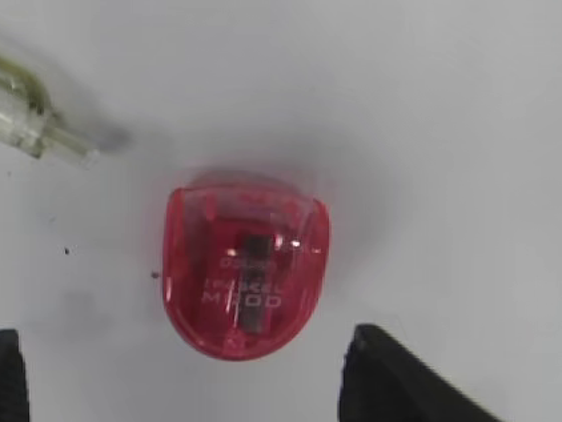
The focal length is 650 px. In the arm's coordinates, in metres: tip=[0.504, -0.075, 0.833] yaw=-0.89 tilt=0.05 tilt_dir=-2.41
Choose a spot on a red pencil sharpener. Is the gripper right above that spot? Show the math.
Red pencil sharpener: at (247, 262)
Going straight down, the gripper lands at: (179, 272)
Error right in the image: about 0.015 m
Error up in the image: about 0.002 m
Image right, in the arm's axes = (cos(yaw), sin(yaw)) = (cos(-0.89), sin(-0.89)) = (0.629, -0.777)
Image up, in the arm's axes = (-sin(yaw), cos(yaw)) = (0.777, 0.629)
Move = error right * image right + error up * image up = 0.015 * (0.629, -0.777) + 0.002 * (0.777, 0.629) = (0.011, -0.010) m
Target = tip + move = (0.504, -0.075) + (0.011, -0.010) = (0.515, -0.085) m
Distance to move = sqrt(0.011^2 + (-0.010)^2) = 0.015 m
Lined up (within 0.02 m)? 0.015 < 0.02, so yes
